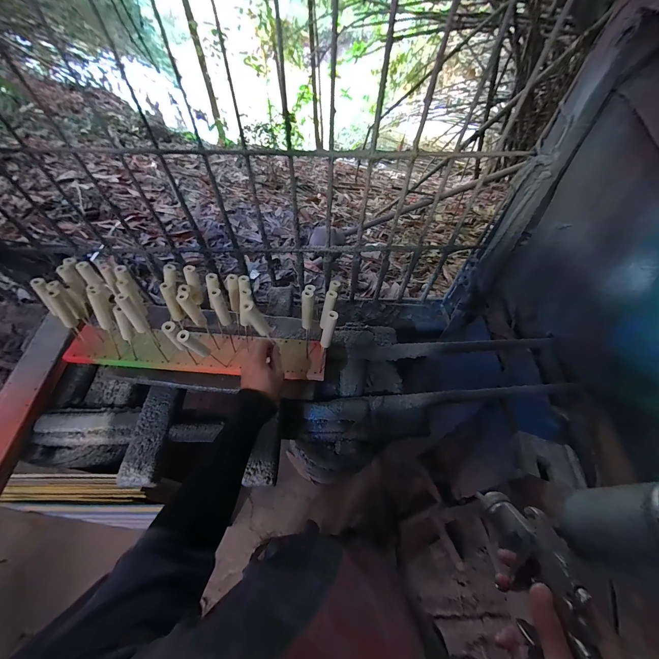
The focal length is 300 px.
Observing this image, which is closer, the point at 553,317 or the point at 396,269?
the point at 553,317

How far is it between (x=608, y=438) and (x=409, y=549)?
0.891 m

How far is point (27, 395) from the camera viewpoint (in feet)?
2.274

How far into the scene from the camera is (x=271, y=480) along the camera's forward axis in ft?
1.858

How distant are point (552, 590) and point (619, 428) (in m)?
0.490

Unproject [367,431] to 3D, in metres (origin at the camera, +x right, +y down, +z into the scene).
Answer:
(0.087, 0.232, 0.673)

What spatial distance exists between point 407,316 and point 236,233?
1.920 metres

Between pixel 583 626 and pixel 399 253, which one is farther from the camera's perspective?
pixel 399 253

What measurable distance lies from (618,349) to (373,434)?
1.707 ft

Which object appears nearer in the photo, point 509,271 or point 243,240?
point 509,271

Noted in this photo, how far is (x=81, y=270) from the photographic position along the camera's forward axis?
555 millimetres

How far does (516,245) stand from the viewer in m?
0.927

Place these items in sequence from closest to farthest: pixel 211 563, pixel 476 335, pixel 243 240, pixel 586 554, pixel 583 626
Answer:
1. pixel 583 626
2. pixel 586 554
3. pixel 211 563
4. pixel 476 335
5. pixel 243 240

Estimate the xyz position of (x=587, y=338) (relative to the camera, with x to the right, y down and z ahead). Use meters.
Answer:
(0.580, 0.021, 0.665)

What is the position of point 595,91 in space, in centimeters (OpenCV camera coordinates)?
(52.4, -46.8, 58.2)

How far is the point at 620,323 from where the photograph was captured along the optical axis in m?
0.579

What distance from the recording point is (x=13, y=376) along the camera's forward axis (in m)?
0.736

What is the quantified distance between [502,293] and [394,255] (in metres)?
1.850

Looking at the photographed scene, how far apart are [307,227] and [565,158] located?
2304 millimetres

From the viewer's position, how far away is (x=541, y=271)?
841mm

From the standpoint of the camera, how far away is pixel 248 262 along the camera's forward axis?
7.335 feet

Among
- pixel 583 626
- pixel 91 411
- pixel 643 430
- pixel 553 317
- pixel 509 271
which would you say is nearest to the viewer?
pixel 583 626

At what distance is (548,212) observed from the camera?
31.26 inches
